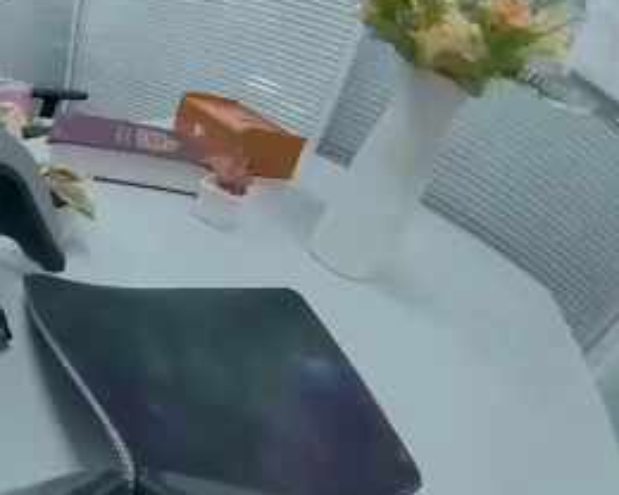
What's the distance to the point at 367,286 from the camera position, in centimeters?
45.8cm.
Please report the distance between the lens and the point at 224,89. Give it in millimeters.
1174mm.
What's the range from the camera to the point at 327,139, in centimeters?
116.5cm.
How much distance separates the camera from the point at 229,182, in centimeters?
39.9cm.
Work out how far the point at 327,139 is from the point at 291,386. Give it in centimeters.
100.6cm.
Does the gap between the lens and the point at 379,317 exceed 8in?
Yes.
